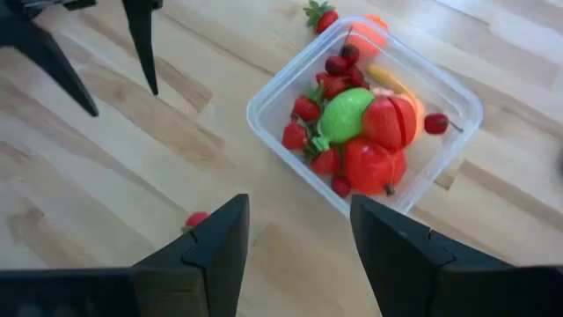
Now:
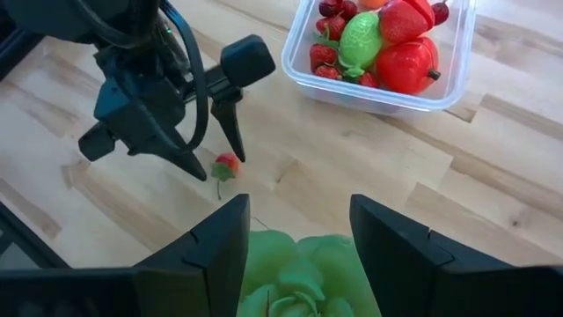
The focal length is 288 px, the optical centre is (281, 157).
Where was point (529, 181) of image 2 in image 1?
[500, 256]
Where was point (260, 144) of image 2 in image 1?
hidden
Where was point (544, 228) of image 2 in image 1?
hidden
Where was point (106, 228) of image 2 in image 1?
hidden
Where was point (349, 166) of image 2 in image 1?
[327, 232]
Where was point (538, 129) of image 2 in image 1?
[512, 200]
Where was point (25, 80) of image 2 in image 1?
out of view
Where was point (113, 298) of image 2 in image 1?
on the gripper
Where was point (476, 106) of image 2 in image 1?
[455, 172]
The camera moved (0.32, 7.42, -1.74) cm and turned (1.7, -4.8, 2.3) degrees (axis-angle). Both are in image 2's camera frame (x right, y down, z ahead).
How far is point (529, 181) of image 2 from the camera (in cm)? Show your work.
In image 1: (500, 256)
Lens distortion: small
With the camera's turn undone = (500, 256) rotated by (-1.7, 4.8, -2.3) degrees = (548, 263)
Shift in y = 263 - 181 = 82 px
Pixels from centre = 263 - 157 = 106 px
Depth = (focal length * move down - pixels from centre * move ahead) / shift = (288 * 7.42 - 106 * (-1.74)) / 82 = (2136.96 - (-184.44)) / 82 = 2321.4 / 82 = 28.3 cm
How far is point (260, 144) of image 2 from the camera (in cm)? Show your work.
In image 1: hidden, so can't triangulate
Depth by eye: about 32.9 cm
